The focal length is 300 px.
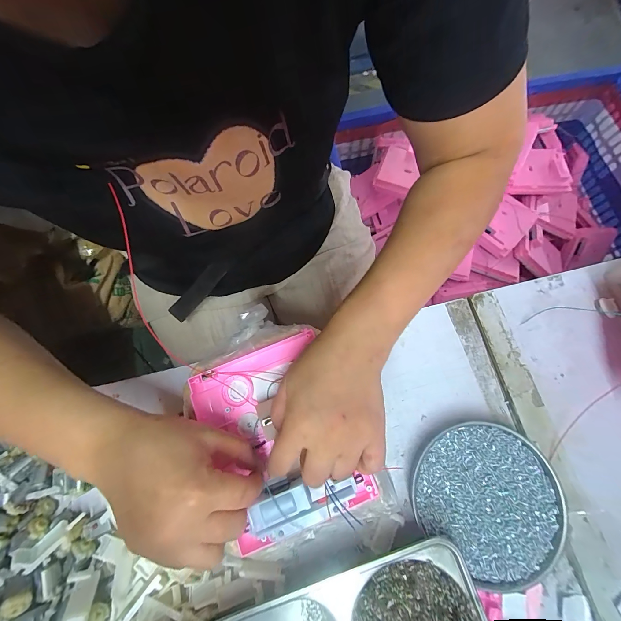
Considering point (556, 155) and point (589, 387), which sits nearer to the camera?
point (589, 387)

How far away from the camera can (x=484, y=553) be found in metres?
0.270

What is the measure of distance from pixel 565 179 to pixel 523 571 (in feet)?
2.735

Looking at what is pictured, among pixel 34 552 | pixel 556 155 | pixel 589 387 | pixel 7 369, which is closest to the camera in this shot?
pixel 7 369

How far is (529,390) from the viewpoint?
31.8 centimetres

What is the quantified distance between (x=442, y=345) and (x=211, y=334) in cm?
29.4

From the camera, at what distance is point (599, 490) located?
28.8 centimetres

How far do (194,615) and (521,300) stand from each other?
0.452 metres

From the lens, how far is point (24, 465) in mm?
297

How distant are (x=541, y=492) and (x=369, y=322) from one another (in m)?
0.239

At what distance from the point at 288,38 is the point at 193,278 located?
28.4 centimetres

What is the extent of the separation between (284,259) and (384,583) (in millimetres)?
347

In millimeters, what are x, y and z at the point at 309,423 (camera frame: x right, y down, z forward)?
(-1, 85, 223)

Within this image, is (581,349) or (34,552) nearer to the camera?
(34,552)

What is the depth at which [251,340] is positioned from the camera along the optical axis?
0.309m

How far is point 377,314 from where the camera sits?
9.42 inches

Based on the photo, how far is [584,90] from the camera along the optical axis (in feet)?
2.884

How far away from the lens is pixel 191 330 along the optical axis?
0.411 m

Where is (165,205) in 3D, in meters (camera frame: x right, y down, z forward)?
(-0.115, -0.083, 0.236)

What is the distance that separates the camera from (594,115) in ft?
2.812

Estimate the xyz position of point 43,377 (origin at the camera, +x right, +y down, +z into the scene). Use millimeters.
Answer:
(-209, 52, 233)

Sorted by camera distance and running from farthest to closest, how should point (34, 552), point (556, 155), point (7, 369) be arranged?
point (556, 155) → point (34, 552) → point (7, 369)
